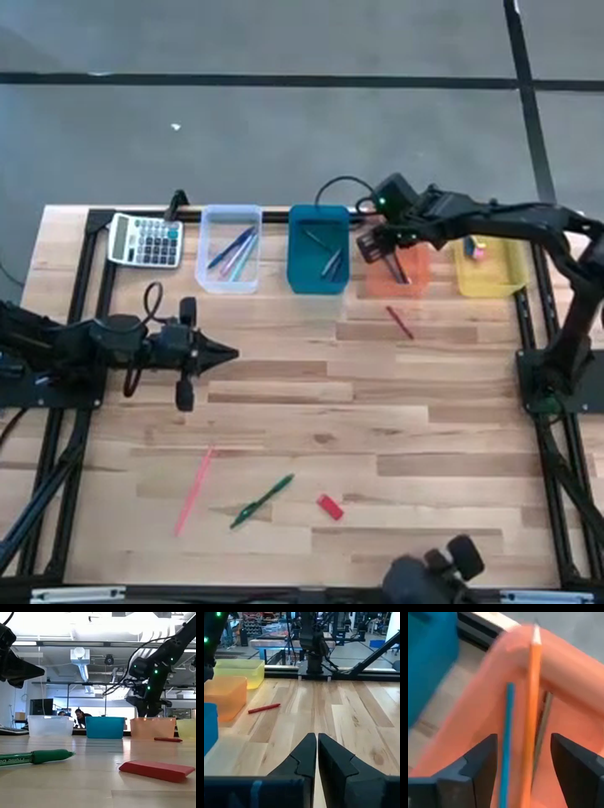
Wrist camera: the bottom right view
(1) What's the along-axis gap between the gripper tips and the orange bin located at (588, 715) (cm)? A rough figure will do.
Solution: Approximately 6 centimetres.
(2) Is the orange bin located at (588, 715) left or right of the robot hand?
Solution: That's right.
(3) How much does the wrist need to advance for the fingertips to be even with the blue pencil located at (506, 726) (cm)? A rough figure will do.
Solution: About 5 centimetres, forward only.
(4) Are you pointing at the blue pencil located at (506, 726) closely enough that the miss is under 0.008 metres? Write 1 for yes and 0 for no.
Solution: 0
